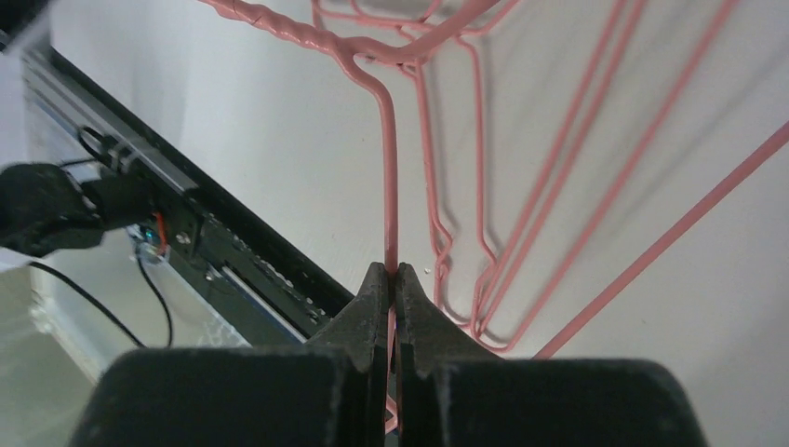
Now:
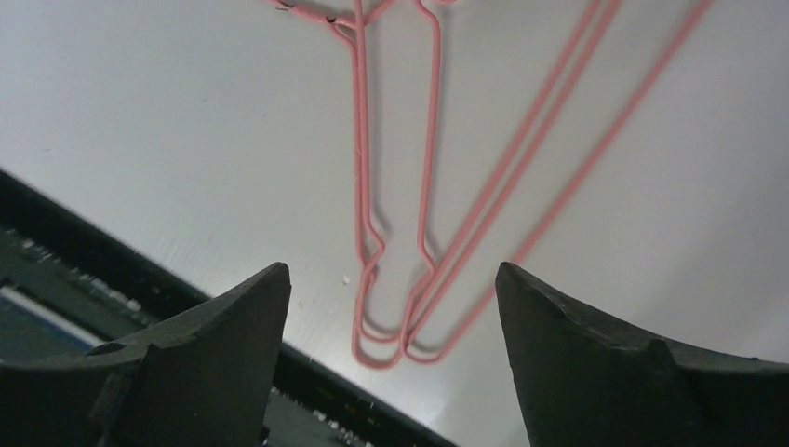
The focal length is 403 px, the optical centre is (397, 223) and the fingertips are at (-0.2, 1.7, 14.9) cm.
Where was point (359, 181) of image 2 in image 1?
[428, 186]
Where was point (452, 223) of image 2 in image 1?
[510, 219]
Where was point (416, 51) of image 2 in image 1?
[463, 77]
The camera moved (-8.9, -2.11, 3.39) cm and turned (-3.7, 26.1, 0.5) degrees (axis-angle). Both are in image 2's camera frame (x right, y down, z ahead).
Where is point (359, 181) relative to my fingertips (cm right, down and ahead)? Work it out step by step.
In image 1: (428, 186)
Lens distortion: small
Without the rotation = (428, 186) rotated by (3.7, -26.1, -0.5) degrees = (235, 156)
Shift in x = 235 - 359 = -124 px
Pixels from centre = 235 - 397 = -162 px
Depth = (focal length * move right - pixels from centre * move ahead) / shift = (403 * (-8.9) - (-162) * 3.39) / (-124) = (-3586.7 - (-549.18)) / (-124) = -3037.52 / (-124) = 24.5 cm
Right of the camera = (x - centre x) * depth / focal length = (359 - 397) * 24.5 / 403 = -2.3 cm
Down from the camera = (y - centre y) * depth / focal length = (181 - 223) * 24.5 / 403 = -2.6 cm
Offset = (right, down, depth) - fingertips = (-2.3, -2.6, 24.5) - (-0.2, 1.7, 14.9) = (-2.1, -4.3, 9.6) cm
Between the fingers? no
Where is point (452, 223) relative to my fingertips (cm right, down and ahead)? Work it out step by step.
In image 1: (510, 219)
Lens distortion: small
Without the rotation = (510, 219) rotated by (3.7, -26.1, -0.5) degrees = (323, 193)
Shift in x = 323 - 452 = -129 px
Pixels from centre = 323 - 397 = -74 px
Depth = (focal length * move right - pixels from centre * move ahead) / shift = (403 * (-8.9) - (-74) * 3.39) / (-129) = (-3586.7 - (-250.86)) / (-129) = -3335.84 / (-129) = 25.9 cm
Right of the camera = (x - centre x) * depth / focal length = (452 - 397) * 25.9 / 403 = 3.5 cm
Down from the camera = (y - centre y) * depth / focal length = (223 - 223) * 25.9 / 403 = 0.0 cm
Offset = (right, down, depth) - fingertips = (3.5, 0.0, 25.9) - (-0.2, 1.7, 14.9) = (3.7, -1.7, 11.0) cm
Between the fingers? no
